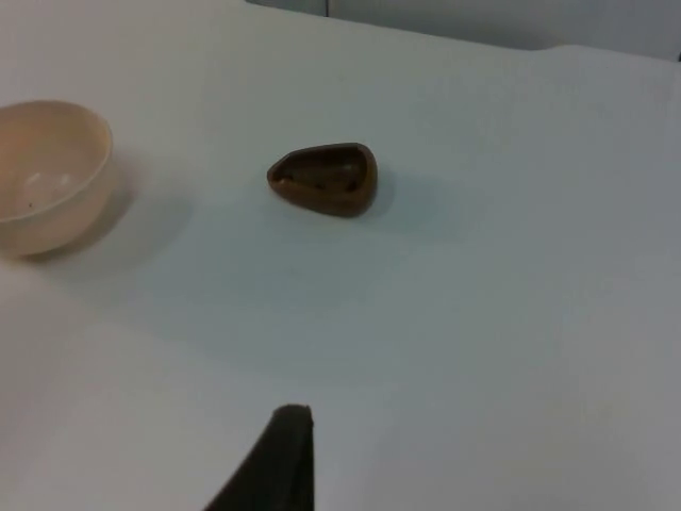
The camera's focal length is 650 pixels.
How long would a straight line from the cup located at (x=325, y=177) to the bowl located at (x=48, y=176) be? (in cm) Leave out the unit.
24.4
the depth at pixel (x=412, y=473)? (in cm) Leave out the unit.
39.8
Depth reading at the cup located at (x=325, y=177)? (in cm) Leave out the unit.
56.9
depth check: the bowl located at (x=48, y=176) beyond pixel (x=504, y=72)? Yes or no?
no
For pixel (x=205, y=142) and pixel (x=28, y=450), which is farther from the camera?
pixel (x=205, y=142)
